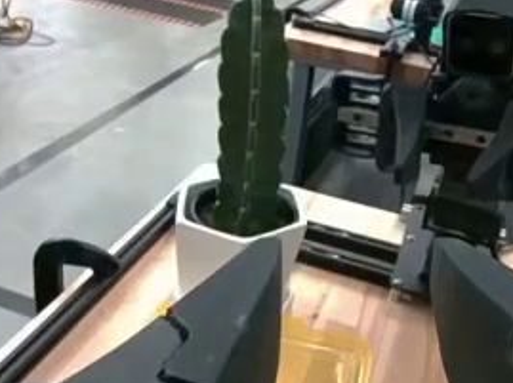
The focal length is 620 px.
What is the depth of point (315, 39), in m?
1.806
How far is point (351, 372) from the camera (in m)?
0.637
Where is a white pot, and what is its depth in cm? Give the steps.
Pixel: (206, 248)
Edge pixels: (176, 237), (302, 237)
Apparent size = 302 - 176 = 126 px
Actual size: about 12.4 cm
Distance = focal length * actual size / apparent size = 620 * 12.4 / 126 = 61.0 cm
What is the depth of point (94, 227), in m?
2.264
